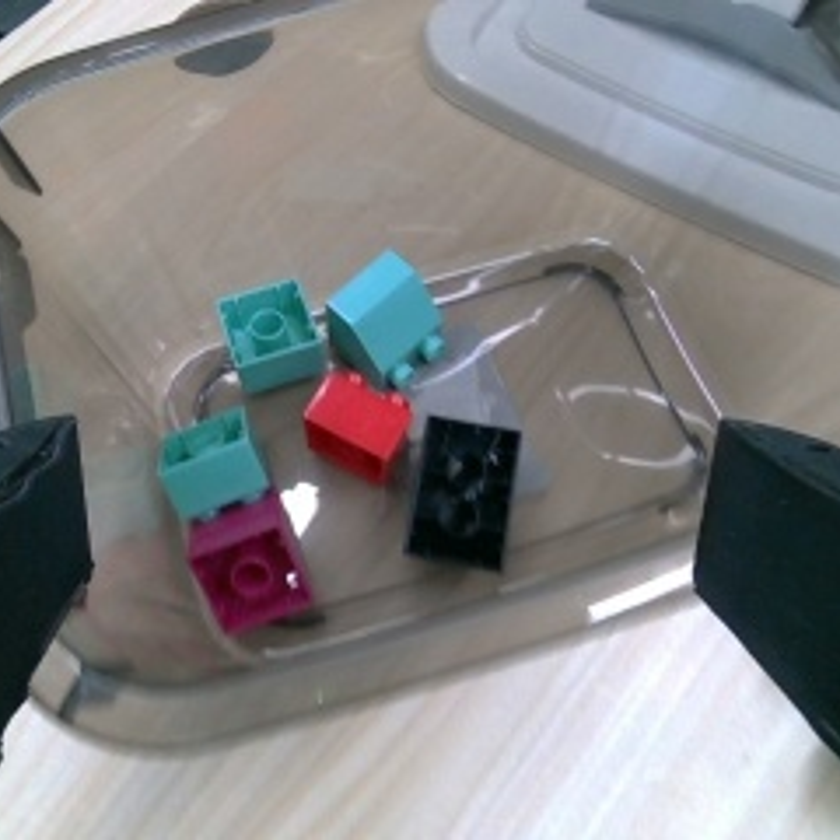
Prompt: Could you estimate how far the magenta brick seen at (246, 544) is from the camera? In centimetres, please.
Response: 24.3

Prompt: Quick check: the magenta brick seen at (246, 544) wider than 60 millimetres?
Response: no

